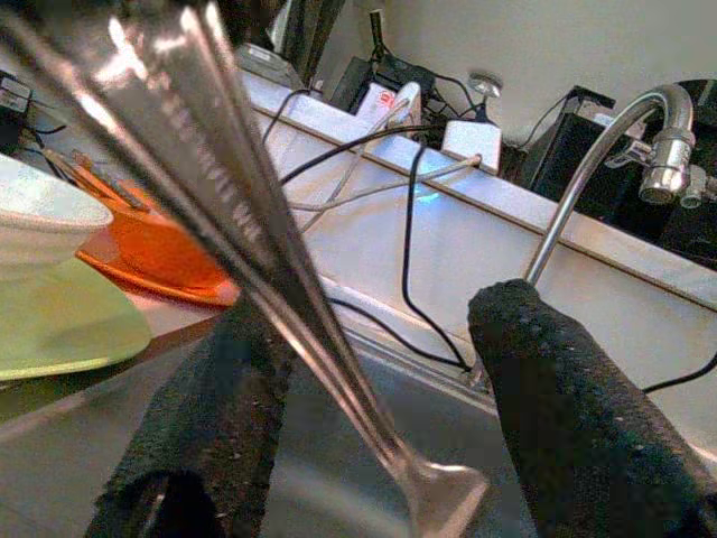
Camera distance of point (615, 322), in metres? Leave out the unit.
0.535
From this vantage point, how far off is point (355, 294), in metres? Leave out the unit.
0.564
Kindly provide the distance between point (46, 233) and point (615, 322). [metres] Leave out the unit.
0.567
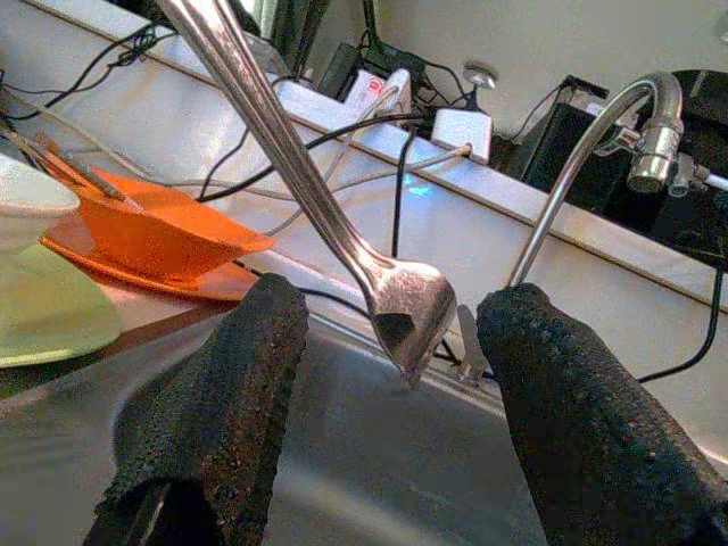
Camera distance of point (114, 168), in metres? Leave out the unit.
0.568
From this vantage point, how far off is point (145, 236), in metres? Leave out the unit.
0.337
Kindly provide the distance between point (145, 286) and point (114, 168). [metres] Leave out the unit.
0.296
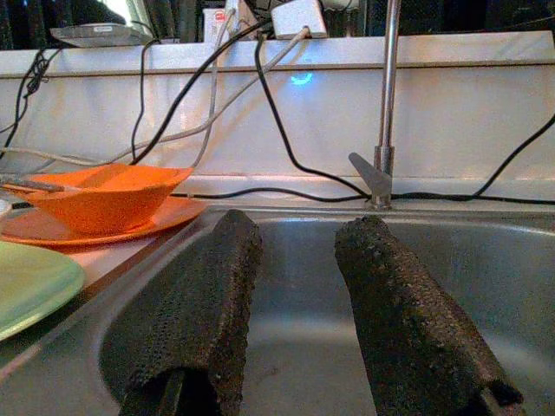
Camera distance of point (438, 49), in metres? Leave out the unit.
0.453
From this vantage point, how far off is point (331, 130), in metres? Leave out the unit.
0.517
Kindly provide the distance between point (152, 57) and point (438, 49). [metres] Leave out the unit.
0.403
